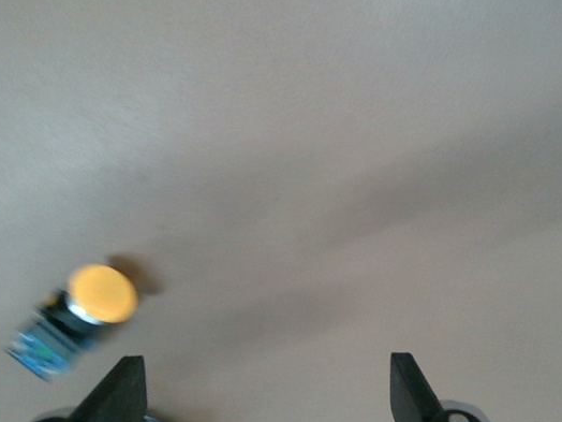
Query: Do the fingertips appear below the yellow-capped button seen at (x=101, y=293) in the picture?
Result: yes
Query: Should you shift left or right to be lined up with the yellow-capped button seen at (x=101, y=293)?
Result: left
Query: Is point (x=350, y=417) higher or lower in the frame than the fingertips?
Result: lower
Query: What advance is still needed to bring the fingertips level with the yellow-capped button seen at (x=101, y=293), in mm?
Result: 82 mm
